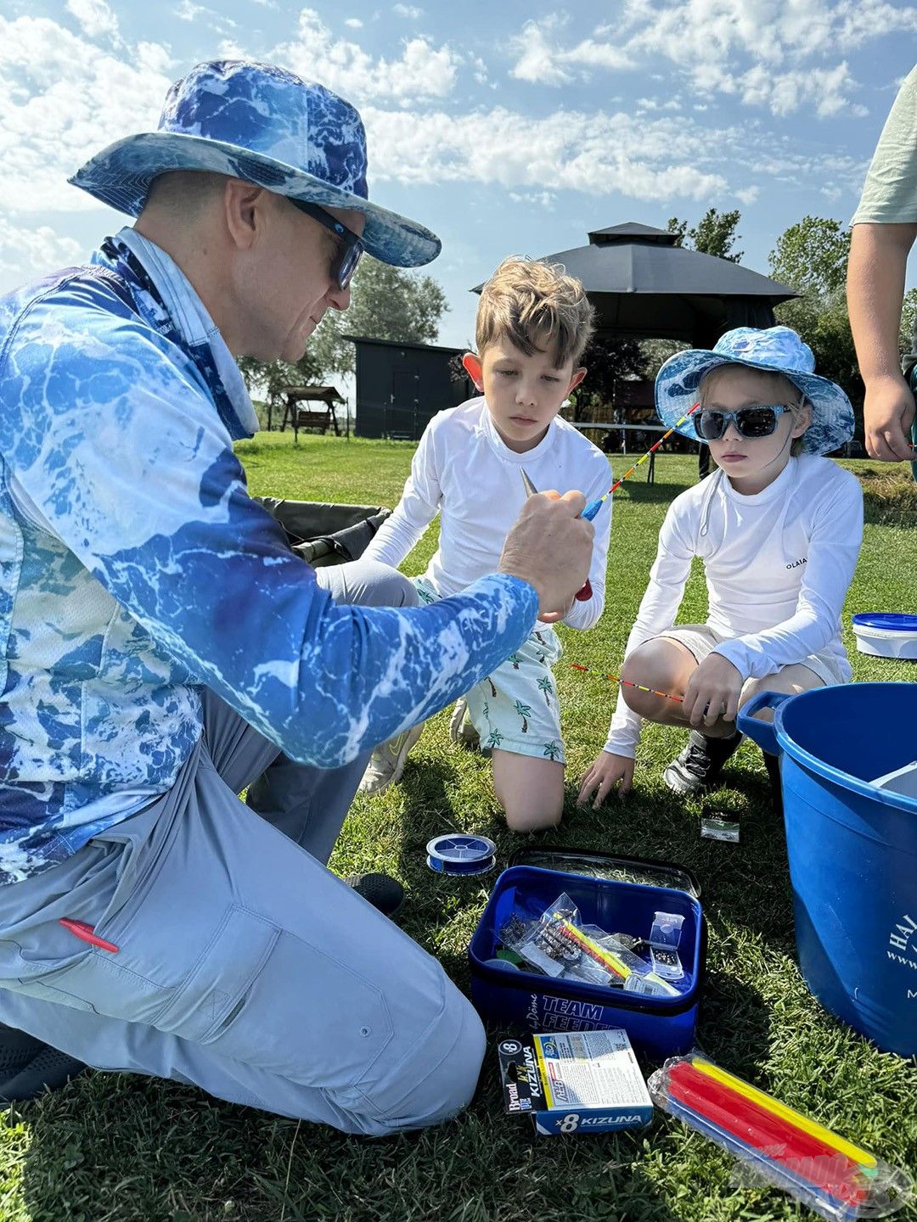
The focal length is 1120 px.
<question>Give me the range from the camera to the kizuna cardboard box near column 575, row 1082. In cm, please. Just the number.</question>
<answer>107.7</answer>
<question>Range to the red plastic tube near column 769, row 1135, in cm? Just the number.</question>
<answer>102.9</answer>
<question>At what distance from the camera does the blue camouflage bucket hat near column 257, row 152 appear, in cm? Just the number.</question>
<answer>92.0</answer>
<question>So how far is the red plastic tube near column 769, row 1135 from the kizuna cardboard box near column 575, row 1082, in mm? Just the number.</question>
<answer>182</answer>
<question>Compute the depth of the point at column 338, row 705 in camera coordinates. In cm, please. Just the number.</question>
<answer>86.1</answer>
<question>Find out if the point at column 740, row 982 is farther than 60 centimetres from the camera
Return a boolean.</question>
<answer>true</answer>
